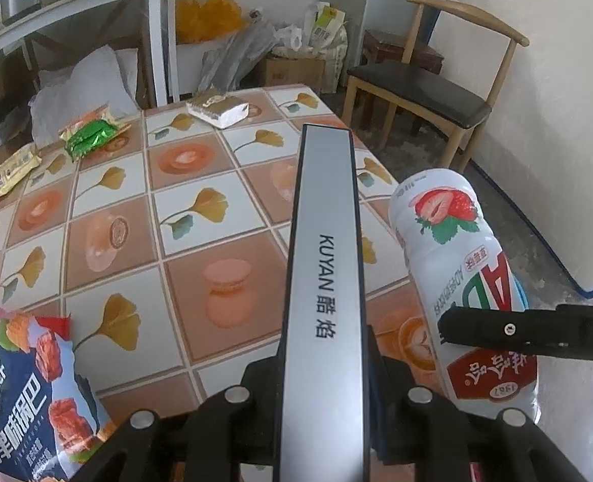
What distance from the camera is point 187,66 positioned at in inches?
51.83

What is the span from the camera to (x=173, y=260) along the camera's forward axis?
253 millimetres

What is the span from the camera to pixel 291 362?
0.081 meters

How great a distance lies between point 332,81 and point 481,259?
1.689 metres

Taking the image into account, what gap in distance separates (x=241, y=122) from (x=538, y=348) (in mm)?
424

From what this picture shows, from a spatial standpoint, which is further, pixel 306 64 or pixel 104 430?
pixel 306 64

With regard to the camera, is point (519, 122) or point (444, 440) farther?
point (519, 122)

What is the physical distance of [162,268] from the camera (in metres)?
0.247

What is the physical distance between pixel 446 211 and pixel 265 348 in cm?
15.3

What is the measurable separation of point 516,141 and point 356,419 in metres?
1.405

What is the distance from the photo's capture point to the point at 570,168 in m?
0.815

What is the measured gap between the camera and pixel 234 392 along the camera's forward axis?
0.082m

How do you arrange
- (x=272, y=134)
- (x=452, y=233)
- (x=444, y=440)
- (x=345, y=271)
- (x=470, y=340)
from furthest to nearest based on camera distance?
(x=272, y=134)
(x=452, y=233)
(x=470, y=340)
(x=345, y=271)
(x=444, y=440)

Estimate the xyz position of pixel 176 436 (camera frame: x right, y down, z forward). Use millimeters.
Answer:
(-34, 52, 68)

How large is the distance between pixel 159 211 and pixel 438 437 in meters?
0.301

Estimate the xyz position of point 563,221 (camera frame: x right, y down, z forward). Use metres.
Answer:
(1.039, -0.100, 0.889)

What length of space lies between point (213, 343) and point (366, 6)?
1.720 metres

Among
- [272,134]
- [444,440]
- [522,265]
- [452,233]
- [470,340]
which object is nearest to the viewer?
[444,440]

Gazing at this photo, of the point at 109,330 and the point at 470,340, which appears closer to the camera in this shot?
the point at 470,340

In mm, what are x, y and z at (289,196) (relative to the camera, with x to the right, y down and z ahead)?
(-7, -46, 317)

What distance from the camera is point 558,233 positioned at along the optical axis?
92.2 cm

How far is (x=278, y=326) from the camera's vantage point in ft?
0.722

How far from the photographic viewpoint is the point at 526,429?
0.176 ft
